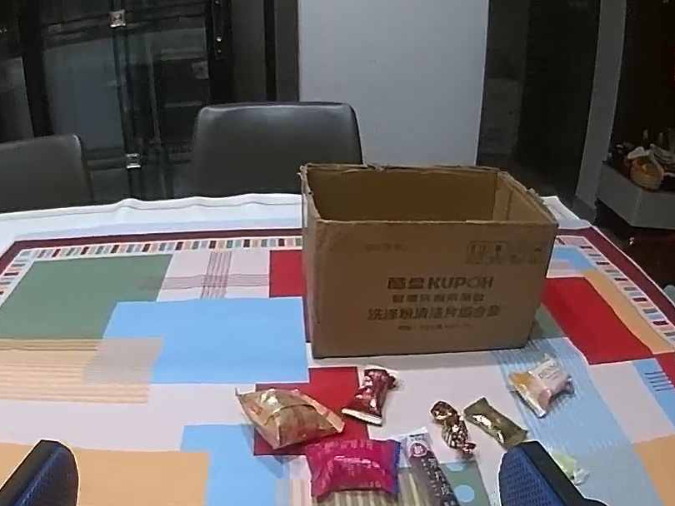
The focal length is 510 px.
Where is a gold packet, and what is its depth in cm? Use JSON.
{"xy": [288, 419], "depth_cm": 38.9}
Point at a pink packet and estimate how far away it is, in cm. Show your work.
Position in the image: (353, 467)
Edge pixels: (309, 470), (398, 465)
Apparent size = sqrt((398 - 309)^2 + (470 - 465)^2) = 89 px
Actual size: about 6.7 cm
Depth = focal length * actual size / apparent size = 510 * 6.7 / 89 = 38.4 cm
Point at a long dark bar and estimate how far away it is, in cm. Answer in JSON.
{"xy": [441, 488], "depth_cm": 34.8}
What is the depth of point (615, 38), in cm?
203.3
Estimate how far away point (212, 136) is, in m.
1.097
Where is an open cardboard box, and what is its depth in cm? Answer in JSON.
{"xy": [424, 283], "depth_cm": 45.4}
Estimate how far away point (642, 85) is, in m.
2.043
